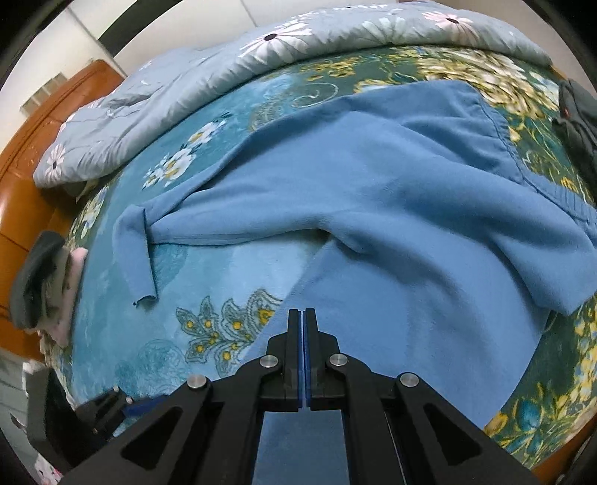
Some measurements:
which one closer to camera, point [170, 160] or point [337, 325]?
point [337, 325]
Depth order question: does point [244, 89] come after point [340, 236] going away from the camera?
Yes
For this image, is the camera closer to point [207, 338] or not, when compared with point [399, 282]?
No
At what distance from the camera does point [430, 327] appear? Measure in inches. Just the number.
4.9
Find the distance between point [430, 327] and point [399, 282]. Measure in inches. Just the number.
1.5
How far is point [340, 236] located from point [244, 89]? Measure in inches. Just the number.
18.2
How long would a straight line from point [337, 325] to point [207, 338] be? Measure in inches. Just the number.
4.7
